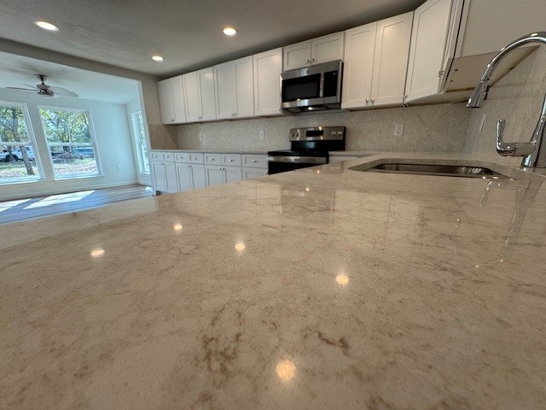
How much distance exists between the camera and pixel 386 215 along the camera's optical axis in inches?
18.9

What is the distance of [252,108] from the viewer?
10.6 feet

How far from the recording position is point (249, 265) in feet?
0.97

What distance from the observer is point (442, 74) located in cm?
174

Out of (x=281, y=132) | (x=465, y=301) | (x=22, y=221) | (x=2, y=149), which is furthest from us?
(x=2, y=149)

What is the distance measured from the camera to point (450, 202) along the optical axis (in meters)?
0.56

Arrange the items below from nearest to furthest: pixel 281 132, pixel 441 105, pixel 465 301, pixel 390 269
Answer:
1. pixel 465 301
2. pixel 390 269
3. pixel 441 105
4. pixel 281 132

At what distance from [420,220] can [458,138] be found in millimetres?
2604

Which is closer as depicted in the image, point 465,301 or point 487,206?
point 465,301

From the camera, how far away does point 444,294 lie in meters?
0.24

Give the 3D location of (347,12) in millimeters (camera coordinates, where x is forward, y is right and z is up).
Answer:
(2182, 689, 1776)

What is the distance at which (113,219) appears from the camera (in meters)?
0.46

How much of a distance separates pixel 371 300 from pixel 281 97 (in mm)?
3009

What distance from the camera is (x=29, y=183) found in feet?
16.4

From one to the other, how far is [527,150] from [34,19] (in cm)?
380

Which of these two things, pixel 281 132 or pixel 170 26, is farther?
pixel 281 132

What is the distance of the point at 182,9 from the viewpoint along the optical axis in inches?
84.0

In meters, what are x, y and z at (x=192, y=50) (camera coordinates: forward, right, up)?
(3.06, -1.04, 1.99)

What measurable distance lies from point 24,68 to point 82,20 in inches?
84.5

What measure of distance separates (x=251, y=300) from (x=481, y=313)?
213 mm

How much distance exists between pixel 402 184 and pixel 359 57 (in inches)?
86.8

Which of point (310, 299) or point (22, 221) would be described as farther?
point (22, 221)

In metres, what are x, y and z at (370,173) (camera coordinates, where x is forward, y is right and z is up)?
(0.97, 0.40, 0.13)
